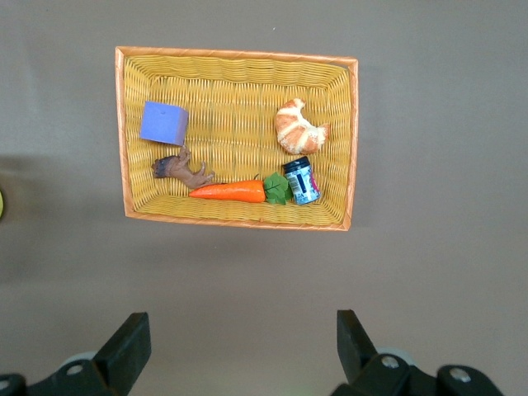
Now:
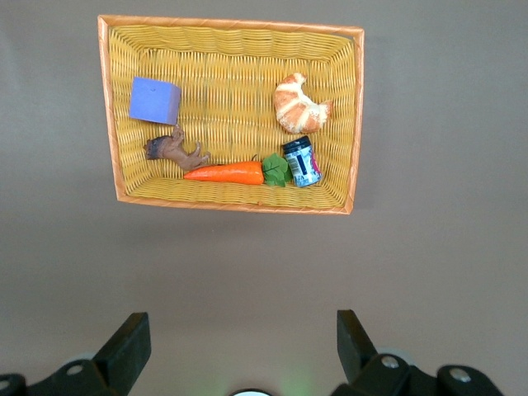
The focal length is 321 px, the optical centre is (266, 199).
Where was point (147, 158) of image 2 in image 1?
[154, 177]
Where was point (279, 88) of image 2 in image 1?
[280, 112]
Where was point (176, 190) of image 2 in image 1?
[182, 207]
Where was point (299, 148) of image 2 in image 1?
[299, 168]
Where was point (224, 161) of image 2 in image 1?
[228, 180]
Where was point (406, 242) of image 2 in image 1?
[403, 259]
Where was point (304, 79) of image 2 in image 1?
[303, 104]
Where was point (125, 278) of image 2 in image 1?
[129, 294]
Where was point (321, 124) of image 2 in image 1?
[319, 146]
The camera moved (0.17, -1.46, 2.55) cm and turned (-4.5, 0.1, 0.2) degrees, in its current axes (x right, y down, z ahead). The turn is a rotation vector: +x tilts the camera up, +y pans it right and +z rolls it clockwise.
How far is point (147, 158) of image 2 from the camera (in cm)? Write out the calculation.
Same point in image 1: (154, 177)
Lens distortion: small
Corrected for the turn = (154, 177) rotated by (4.5, -0.1, -0.2) degrees = (152, 152)
Shift in y = 152 - 158 = -6 px, too small to triangulate
Depth by eye ≈ 55.9 cm
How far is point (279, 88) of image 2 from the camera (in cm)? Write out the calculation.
Same point in image 1: (280, 112)
Lens distortion: small
Corrected for the turn = (280, 112) rotated by (4.5, -0.1, -0.2) degrees = (279, 84)
Shift in y = 84 - 88 = -4 px, too small to triangulate
Depth by eye ≈ 51.7 cm
